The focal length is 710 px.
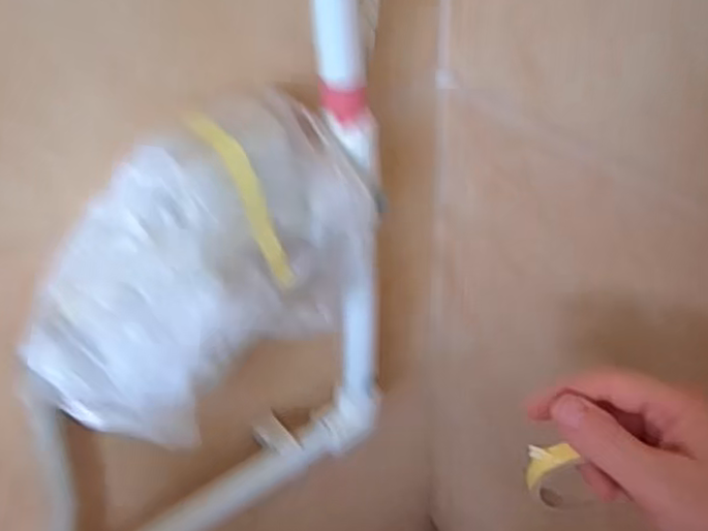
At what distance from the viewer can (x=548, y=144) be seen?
371 mm

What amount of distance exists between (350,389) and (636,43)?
0.267 metres

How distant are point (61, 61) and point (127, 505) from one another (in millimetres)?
272

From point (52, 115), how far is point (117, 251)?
5.8 cm

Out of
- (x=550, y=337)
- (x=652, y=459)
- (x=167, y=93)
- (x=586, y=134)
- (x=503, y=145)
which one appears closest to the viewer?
(x=652, y=459)

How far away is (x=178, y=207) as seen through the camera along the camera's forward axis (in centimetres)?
28.2

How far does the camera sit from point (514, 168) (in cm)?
40.3

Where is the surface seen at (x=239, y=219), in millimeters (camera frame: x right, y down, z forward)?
(-47, -19, 291)

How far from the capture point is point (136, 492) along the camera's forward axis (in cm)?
43.5

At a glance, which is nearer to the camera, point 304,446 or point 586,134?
point 586,134

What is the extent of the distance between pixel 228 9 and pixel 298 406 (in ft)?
0.892

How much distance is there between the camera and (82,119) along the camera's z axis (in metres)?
0.290

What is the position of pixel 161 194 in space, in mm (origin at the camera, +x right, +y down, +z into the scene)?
(-75, -28, 282)

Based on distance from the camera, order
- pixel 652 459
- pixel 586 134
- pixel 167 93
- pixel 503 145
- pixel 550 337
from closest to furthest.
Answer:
pixel 652 459
pixel 167 93
pixel 586 134
pixel 503 145
pixel 550 337

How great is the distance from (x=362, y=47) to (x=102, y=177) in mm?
125

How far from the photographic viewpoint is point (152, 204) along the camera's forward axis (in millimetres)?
283

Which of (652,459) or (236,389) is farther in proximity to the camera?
(236,389)

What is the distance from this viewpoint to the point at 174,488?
1.470 feet

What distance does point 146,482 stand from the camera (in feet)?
1.435

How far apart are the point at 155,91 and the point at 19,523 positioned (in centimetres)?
23.5

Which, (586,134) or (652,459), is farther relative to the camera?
(586,134)

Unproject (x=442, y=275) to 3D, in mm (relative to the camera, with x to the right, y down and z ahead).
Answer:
(66, 7, 520)

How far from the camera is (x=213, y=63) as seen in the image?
31.0 centimetres
